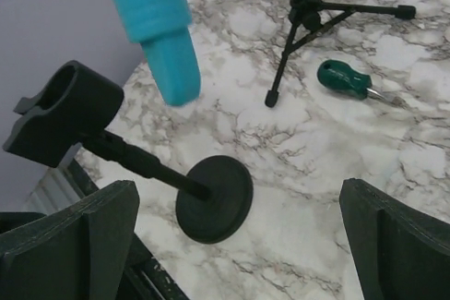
Prompt: How far is the green screwdriver laterally from where the fingertips are? Report lengths in mm.
Response: right: 109

Prompt: How far should I advance the hand so its fingertips are level with the green screwdriver? Report lengths in mm. Just the number.
Response: 219

Prompt: Is the small tripod stand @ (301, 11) to your left, gripper-wise? Reply YES or NO.
Response: NO

